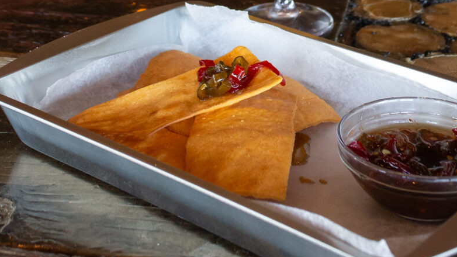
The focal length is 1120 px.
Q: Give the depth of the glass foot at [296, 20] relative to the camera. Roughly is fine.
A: 81 centimeters
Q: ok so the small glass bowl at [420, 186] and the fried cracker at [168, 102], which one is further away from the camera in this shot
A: the fried cracker
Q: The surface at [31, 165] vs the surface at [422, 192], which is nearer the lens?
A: the surface at [422, 192]
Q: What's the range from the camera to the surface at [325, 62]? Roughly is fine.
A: 69 centimeters
